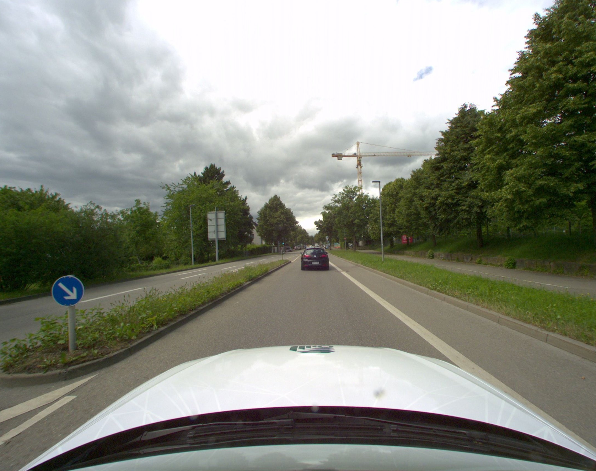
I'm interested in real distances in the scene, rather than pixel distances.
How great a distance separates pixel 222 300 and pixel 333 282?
4.86 m

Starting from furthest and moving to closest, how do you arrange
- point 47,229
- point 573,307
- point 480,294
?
point 47,229
point 480,294
point 573,307

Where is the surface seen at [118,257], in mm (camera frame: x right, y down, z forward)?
(-10038, 1240, 15412)

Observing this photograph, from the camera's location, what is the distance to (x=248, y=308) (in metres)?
6.73

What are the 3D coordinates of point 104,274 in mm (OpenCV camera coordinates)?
(-10326, 2068, 14686)

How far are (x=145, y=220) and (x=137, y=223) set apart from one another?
152cm

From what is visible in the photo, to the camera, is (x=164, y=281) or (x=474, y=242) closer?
(x=164, y=281)

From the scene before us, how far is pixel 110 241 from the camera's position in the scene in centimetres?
1453

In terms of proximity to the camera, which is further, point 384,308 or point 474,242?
point 474,242

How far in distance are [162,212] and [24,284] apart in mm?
28294

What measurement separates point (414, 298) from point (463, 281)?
2.11m

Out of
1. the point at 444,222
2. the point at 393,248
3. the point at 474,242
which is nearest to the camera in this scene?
the point at 444,222

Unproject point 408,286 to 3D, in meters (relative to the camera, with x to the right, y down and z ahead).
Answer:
(3.97, 1.79, 9.34)

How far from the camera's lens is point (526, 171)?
38.2 feet

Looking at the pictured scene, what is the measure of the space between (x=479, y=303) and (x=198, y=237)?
33.9 meters

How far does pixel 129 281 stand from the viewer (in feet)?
51.6

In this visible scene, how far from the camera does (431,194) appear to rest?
796 inches

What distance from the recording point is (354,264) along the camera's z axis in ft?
67.6

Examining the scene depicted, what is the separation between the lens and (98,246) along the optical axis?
1415 centimetres

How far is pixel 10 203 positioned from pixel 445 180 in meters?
49.1

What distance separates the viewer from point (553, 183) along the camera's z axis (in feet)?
37.1

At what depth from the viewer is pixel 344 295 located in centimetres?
816

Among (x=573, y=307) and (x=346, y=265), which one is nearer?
(x=573, y=307)
